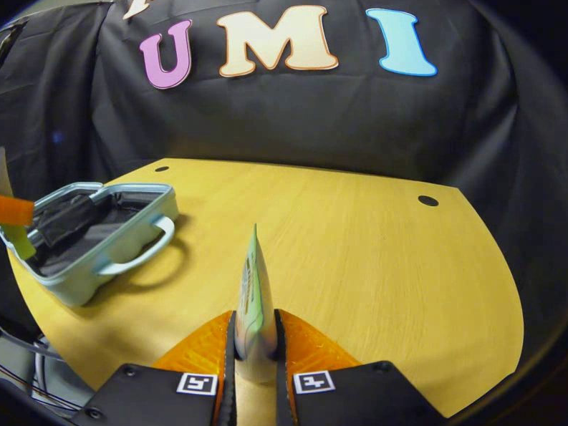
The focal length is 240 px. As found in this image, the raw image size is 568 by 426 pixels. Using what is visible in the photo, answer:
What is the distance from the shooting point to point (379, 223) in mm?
432

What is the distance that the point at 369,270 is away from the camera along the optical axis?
12.59 inches

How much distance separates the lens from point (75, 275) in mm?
201

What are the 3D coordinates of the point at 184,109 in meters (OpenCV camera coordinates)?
(-0.359, -0.437, 0.710)

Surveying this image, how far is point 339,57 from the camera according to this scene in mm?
501

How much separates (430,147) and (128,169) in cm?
126.6

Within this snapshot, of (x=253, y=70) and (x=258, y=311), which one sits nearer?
(x=258, y=311)

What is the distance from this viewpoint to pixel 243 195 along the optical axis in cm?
55.4

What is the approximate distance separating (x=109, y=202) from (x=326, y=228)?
1.690ft

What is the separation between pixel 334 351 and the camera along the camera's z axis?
0.086 m

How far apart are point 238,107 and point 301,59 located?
276mm

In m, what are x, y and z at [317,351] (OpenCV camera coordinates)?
(0.017, 0.072, 0.086)

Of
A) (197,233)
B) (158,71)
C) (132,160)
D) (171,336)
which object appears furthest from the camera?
(132,160)

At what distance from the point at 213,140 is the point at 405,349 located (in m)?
0.841

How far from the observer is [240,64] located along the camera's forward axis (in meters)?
0.574

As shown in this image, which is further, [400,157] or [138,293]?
[400,157]

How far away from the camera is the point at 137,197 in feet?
1.419

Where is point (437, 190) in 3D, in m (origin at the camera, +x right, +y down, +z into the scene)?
(0.469, -0.076, 0.577)

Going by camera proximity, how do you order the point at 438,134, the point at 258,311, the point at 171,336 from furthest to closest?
the point at 438,134 > the point at 171,336 > the point at 258,311

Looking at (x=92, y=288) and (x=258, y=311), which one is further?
(x=92, y=288)

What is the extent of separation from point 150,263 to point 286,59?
0.693 m

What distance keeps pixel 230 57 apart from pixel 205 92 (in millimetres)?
166

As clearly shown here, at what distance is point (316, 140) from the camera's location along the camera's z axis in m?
0.665
